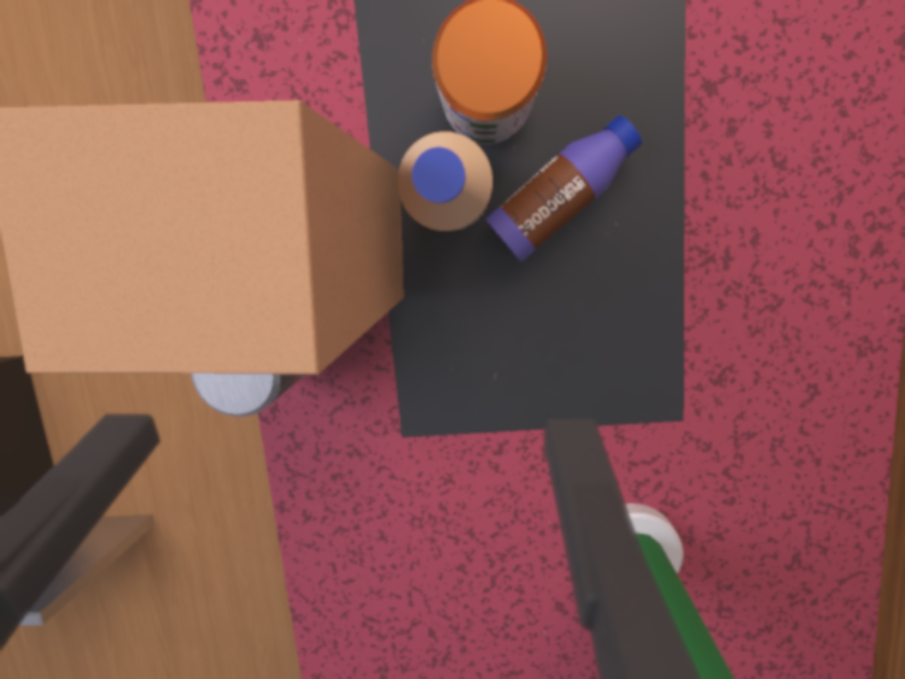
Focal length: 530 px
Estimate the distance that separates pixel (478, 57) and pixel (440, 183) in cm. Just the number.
10.2

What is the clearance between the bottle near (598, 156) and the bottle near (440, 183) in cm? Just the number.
0.4

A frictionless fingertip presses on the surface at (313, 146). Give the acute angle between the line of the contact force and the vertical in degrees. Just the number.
90

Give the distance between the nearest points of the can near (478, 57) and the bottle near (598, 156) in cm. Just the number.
3.7

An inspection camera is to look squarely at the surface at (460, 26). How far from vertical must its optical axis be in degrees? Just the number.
0

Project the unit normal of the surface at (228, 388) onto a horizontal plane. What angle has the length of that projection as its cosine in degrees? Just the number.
90

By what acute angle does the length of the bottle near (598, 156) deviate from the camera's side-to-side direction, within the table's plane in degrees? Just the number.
41

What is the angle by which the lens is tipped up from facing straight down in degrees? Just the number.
12

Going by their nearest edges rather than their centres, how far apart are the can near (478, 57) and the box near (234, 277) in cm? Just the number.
5.7

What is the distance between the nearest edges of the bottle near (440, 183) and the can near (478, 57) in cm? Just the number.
1.4

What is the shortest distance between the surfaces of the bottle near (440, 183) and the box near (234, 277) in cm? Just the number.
1.5

